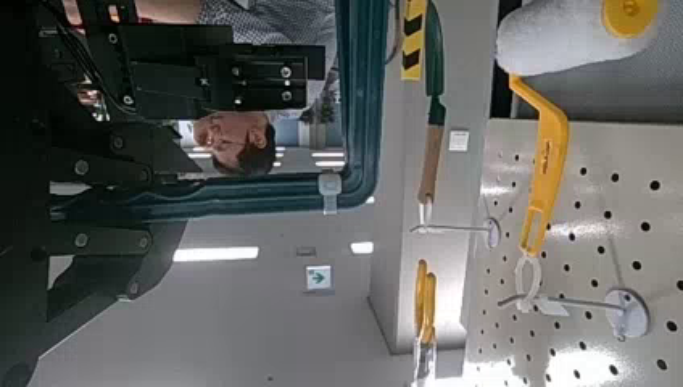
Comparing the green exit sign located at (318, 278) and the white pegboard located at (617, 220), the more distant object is the green exit sign.
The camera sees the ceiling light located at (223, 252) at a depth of 3582mm.
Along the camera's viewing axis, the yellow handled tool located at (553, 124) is 209mm out.
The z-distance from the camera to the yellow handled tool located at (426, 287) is 404mm.
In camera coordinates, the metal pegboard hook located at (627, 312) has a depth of 250mm.
